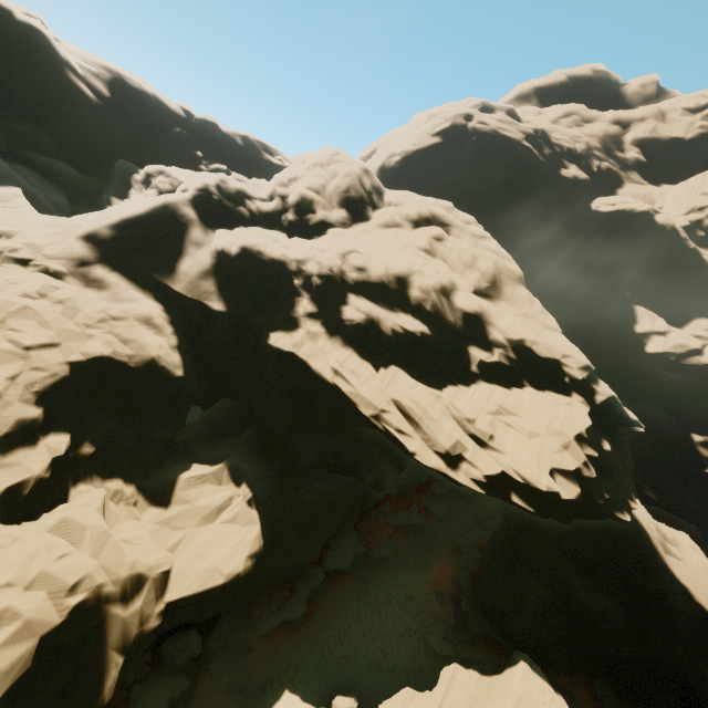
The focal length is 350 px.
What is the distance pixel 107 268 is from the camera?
2286 centimetres

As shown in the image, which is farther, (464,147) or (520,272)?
(464,147)

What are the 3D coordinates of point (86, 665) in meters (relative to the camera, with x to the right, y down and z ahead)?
(-9.14, 10.66, 12.12)

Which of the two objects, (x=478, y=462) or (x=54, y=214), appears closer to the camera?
(x=478, y=462)

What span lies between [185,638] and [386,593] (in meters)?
14.0

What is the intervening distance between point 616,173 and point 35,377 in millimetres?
88115

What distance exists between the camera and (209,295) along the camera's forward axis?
80.2ft

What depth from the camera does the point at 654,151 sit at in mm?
67000

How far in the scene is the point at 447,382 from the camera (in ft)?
64.3

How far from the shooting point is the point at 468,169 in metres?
63.8

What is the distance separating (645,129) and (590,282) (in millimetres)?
37829

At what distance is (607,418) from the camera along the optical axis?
754 inches

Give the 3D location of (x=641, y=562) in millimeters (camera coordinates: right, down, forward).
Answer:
(18956, 13769, 23375)

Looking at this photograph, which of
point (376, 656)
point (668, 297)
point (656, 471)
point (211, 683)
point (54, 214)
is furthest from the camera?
point (668, 297)

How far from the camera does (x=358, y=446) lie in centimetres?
2291

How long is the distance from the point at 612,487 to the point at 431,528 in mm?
20979

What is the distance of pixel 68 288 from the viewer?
66.9 feet

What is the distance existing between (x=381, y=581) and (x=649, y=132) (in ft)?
294

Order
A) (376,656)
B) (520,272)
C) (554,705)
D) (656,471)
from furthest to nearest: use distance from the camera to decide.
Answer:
(656,471) → (520,272) → (376,656) → (554,705)

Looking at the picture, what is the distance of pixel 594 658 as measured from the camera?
21688 millimetres

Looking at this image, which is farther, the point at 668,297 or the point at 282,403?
the point at 668,297

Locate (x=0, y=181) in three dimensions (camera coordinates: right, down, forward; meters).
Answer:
(-23.95, -11.65, 23.98)

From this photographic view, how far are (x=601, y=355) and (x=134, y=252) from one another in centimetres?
5912
